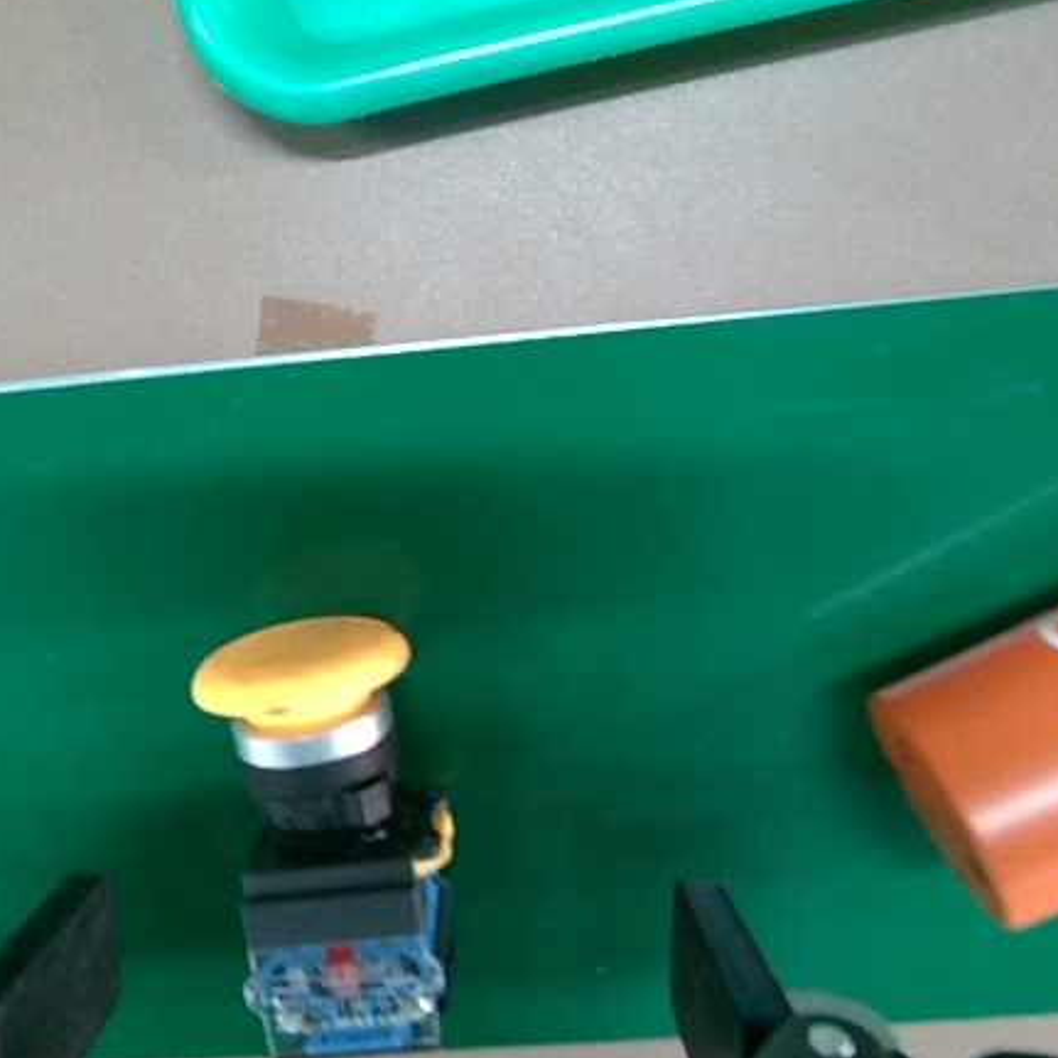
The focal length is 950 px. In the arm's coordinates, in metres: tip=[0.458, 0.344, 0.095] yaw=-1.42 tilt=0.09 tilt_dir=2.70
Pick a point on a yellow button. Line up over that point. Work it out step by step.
Yellow button: pixel (317, 813)
Spot straight below the gripper: (402, 904)
Error right in the picture ≈ -0.015 m
Error up in the picture ≈ 0.014 m
Picture right, in the arm's axes = (cos(yaw), sin(yaw)) = (cos(-1.42), sin(-1.42)) = (0.150, -0.989)
Picture up, in the arm's axes = (-sin(yaw), cos(yaw)) = (0.989, 0.150)
Move = error right · picture right + error up · picture up = -0.015 · (0.150, -0.989) + 0.014 · (0.989, 0.150) = (0.012, 0.017) m
New position = tip + move = (0.458, 0.344) + (0.012, 0.017) = (0.470, 0.361) m
Length of the move = √(0.012² + 0.017²) = 0.021 m
Lined up already (within 0.02 m)? 0.021 ≥ 0.02, so no
